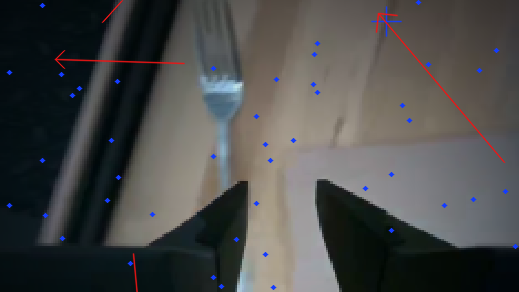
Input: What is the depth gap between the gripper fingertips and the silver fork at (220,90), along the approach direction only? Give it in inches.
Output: 3.2 inches.
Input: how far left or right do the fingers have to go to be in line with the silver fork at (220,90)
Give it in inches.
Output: 1.5 inches left.
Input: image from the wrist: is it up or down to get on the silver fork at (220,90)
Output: Up.
